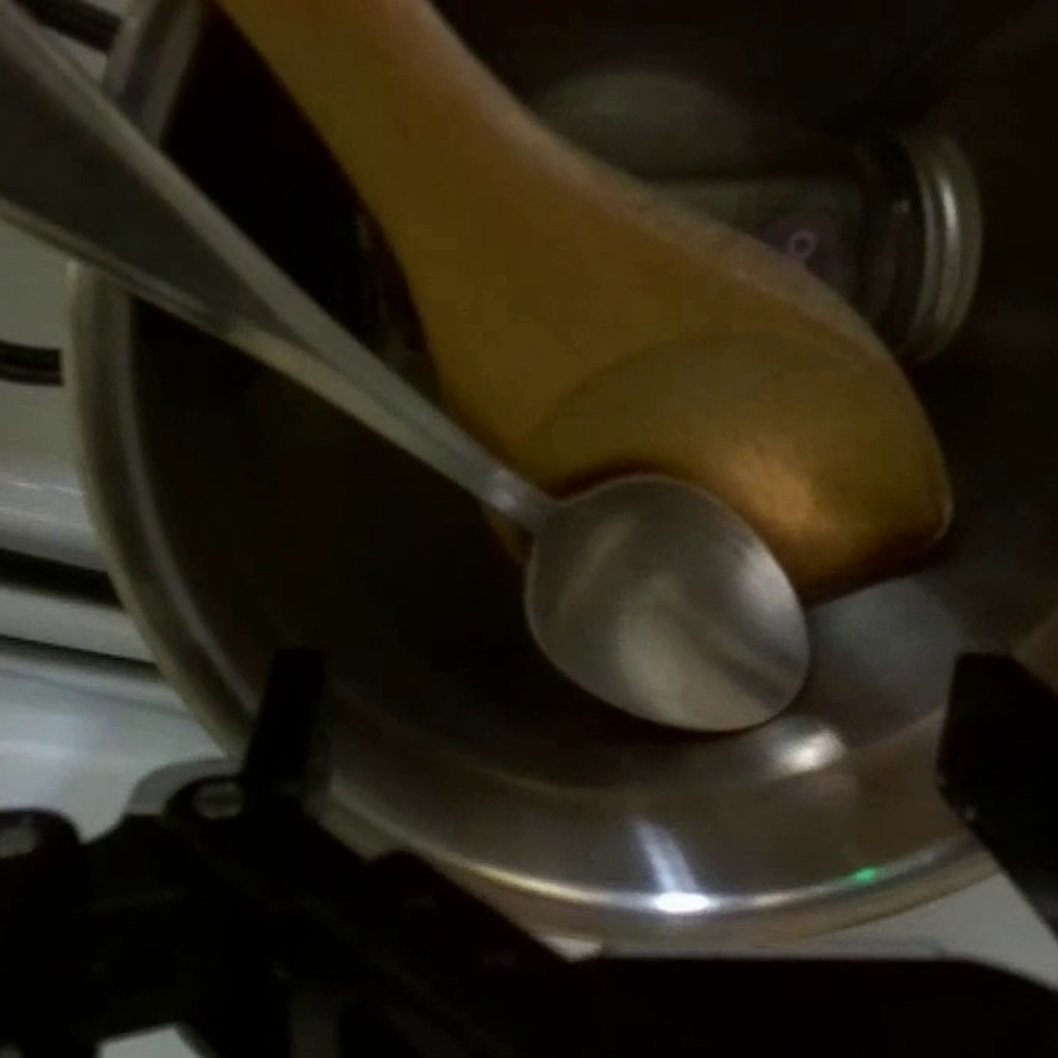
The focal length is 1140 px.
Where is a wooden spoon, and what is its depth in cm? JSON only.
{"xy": [595, 298], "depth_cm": 15.4}
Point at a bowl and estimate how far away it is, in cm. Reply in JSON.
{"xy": [378, 687], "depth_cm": 18.2}
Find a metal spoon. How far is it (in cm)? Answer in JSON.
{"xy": [668, 609], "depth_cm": 18.9}
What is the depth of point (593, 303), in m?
0.155
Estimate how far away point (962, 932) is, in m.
0.336
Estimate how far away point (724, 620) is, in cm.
19.2
